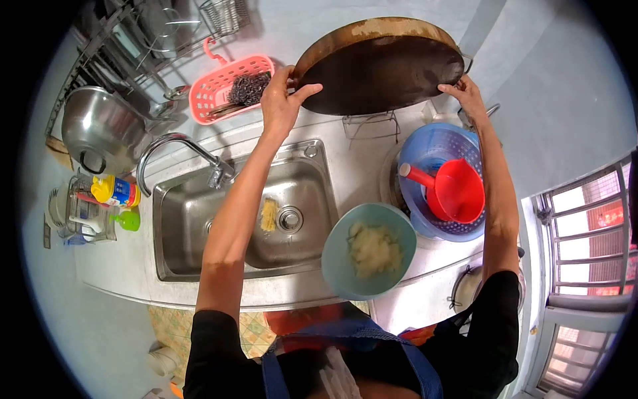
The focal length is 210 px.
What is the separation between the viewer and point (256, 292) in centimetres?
53.4

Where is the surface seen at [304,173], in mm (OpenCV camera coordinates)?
(-124, -103, 866)

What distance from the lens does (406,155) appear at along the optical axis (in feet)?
1.704

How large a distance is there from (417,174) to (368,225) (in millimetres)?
191

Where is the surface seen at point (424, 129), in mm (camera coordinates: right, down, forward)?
(254, -190, 507)

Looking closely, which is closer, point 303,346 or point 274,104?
point 303,346

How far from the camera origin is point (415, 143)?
1.718ft

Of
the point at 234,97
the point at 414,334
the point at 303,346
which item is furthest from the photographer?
the point at 234,97

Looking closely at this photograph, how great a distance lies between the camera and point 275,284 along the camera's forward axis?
0.542 meters

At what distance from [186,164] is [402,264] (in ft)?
2.672

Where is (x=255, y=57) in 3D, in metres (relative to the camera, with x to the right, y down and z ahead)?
(-0.158, -0.284, 0.321)

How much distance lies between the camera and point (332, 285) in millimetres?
468

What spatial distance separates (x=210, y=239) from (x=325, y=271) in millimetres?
294

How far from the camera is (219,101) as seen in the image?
0.415 metres

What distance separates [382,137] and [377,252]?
0.349m

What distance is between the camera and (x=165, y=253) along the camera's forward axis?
23.86 inches

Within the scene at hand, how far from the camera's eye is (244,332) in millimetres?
1219

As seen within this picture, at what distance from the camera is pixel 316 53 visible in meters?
0.224

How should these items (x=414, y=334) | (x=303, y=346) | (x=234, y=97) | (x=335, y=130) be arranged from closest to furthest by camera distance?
(x=303, y=346) → (x=414, y=334) → (x=234, y=97) → (x=335, y=130)

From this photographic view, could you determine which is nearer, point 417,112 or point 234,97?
point 234,97

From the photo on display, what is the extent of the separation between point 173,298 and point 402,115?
1.111 metres

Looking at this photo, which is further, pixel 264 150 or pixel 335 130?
pixel 335 130

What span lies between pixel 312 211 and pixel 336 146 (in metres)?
0.285
